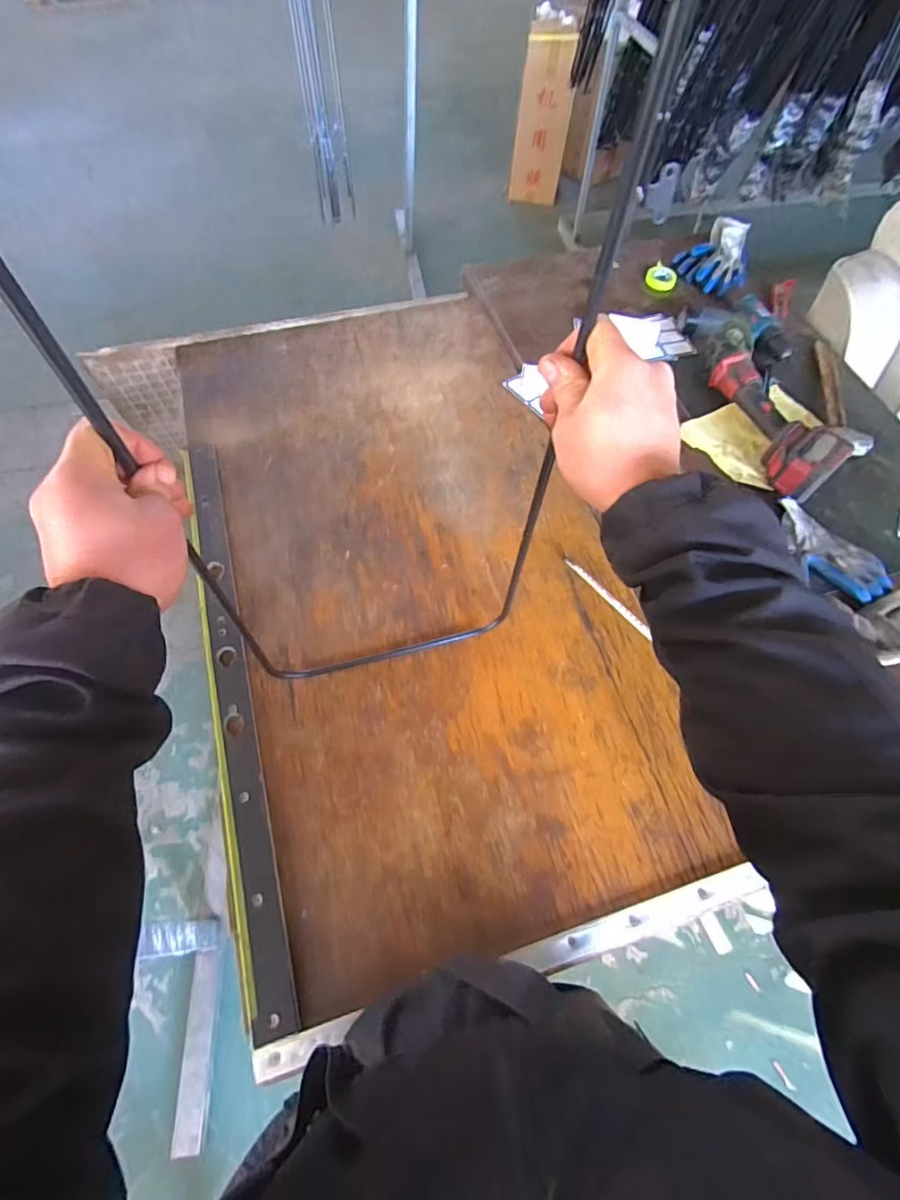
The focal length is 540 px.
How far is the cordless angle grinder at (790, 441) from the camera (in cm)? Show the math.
Opposite edges: (702, 346), (827, 480)
Actual span ~ 33.6 cm
Span in the image = sqrt((827 - 702)**2 + (480 - 346)**2) = 183 px
Depth = focal length * actual span / span in the image = 540 * 33.6 / 183 = 99.1 cm
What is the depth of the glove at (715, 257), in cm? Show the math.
Opposite edges: (718, 217), (718, 297)
Actual span ~ 18.5 cm
Span in the image = 297 - 217 = 80 px
Depth = focal length * actual span / span in the image = 540 * 18.5 / 80 = 124.9 cm
